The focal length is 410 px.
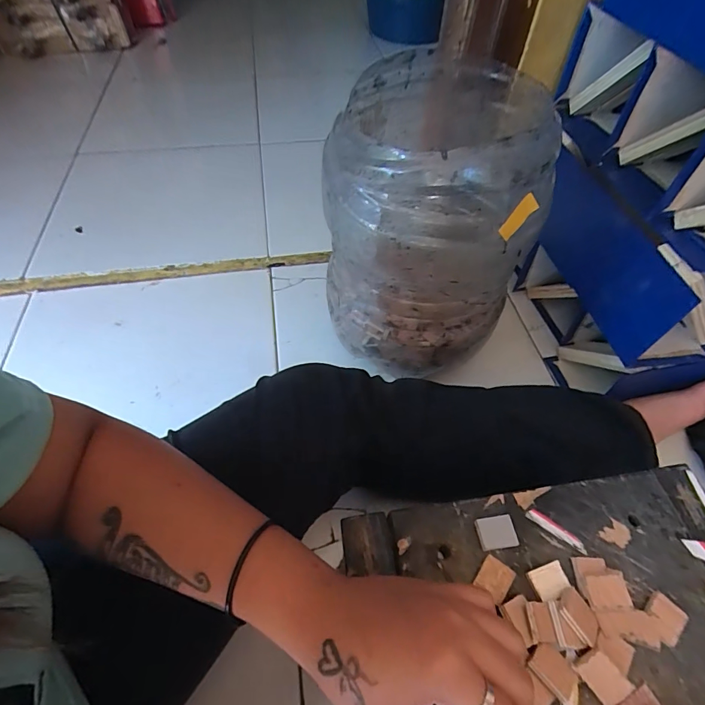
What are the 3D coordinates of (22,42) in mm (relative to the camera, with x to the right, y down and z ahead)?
(-902, -847, 1116)

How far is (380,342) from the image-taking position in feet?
1.67

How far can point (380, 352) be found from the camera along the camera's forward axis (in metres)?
0.52

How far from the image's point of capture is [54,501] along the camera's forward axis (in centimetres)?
24.8

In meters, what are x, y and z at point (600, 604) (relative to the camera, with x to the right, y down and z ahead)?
(0.154, 0.156, 0.253)

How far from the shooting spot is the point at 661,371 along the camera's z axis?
49.5 centimetres

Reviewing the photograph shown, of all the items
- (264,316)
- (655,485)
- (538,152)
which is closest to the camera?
(655,485)

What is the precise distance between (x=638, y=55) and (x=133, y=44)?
1286mm

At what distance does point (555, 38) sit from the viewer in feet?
1.79

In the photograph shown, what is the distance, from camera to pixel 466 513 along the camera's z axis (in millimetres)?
294

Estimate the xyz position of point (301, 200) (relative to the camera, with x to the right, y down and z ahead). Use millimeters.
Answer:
(-137, -407, 1095)

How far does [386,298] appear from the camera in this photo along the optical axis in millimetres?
458

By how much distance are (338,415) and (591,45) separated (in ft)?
1.95

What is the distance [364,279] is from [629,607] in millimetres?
351

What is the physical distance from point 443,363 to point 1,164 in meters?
1.54

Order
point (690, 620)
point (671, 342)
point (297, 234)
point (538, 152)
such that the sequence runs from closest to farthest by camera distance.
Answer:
point (690, 620) → point (538, 152) → point (671, 342) → point (297, 234)

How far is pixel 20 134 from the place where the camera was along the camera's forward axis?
1230 millimetres

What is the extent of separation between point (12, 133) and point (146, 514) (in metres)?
1.53

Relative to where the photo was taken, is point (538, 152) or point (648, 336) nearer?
point (538, 152)

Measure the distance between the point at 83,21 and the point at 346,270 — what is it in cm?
119.3

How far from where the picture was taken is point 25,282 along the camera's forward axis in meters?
0.66

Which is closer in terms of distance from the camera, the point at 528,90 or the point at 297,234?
the point at 528,90
